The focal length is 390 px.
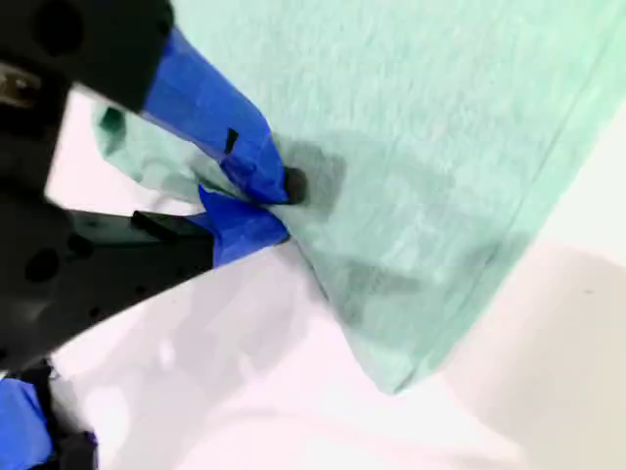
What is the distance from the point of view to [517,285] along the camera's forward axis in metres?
0.109

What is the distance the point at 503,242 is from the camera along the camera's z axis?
105mm

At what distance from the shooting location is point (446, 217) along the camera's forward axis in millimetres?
107

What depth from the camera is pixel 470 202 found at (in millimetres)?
106

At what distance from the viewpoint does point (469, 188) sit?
0.347 ft
